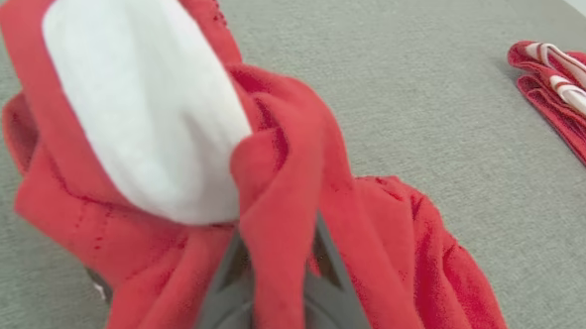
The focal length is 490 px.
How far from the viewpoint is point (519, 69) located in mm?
375

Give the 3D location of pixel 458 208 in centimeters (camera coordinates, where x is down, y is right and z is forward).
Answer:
(2.2, 8.2, 24.5)

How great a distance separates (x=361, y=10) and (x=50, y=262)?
28.3cm

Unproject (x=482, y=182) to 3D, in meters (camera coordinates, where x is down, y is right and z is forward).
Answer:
(0.010, 0.101, 0.266)

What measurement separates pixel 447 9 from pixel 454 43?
0.198ft

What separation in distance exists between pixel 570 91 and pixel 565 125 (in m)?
0.023

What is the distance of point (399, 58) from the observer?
323mm

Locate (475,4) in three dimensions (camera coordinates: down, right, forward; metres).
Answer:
(-0.147, 0.166, 0.450)

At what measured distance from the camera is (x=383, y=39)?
0.338 metres

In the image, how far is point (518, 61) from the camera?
35.6 cm

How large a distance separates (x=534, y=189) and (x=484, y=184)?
37 mm

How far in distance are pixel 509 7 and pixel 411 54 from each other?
0.687ft

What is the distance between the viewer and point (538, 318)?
22.3 cm

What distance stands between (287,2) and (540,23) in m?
0.283

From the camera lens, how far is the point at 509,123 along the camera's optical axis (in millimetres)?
316

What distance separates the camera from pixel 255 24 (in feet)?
0.980

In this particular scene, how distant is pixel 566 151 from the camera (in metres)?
0.319

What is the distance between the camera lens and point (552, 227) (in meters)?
0.265
